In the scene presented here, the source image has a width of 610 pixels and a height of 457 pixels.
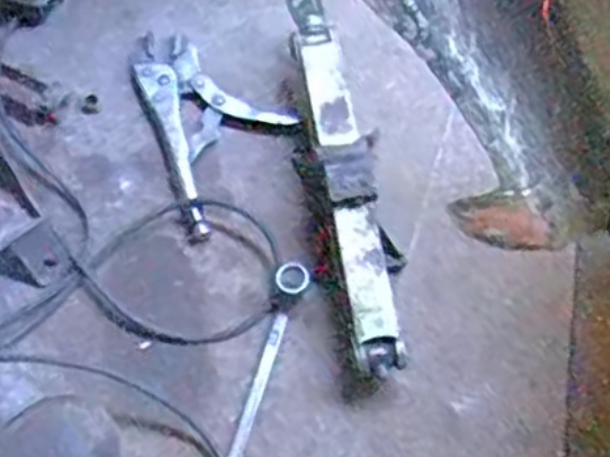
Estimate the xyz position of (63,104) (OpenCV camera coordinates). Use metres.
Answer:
(-0.228, -0.118, 0.813)

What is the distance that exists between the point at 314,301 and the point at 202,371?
4.51 inches

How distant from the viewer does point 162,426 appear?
2.366 ft

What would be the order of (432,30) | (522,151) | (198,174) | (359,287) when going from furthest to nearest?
(198,174) → (359,287) → (522,151) → (432,30)

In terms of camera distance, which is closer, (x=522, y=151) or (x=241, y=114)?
(x=522, y=151)

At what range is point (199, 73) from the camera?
830 millimetres

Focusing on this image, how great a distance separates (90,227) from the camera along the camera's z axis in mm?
774

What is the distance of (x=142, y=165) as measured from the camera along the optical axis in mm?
797

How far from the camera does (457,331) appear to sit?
0.759 metres

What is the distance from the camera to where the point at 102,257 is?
0.766 metres

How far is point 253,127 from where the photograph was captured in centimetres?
81.3

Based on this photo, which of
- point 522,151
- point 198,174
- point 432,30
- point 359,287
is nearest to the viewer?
point 432,30

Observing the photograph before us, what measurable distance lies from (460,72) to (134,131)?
652 mm

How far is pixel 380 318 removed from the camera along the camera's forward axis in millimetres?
694

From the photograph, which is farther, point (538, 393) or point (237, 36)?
point (237, 36)

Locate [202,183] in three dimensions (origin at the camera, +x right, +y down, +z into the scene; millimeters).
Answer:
(-94, -41, 786)

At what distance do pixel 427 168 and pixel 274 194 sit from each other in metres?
0.146

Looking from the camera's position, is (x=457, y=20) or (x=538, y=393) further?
(x=538, y=393)

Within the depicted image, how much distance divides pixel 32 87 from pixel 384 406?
44.1 centimetres

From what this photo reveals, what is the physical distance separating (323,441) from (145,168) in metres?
0.297

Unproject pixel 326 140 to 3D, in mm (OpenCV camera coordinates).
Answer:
(18, -74, 723)

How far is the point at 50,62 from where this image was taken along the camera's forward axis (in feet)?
2.706

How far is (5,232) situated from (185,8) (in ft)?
0.976
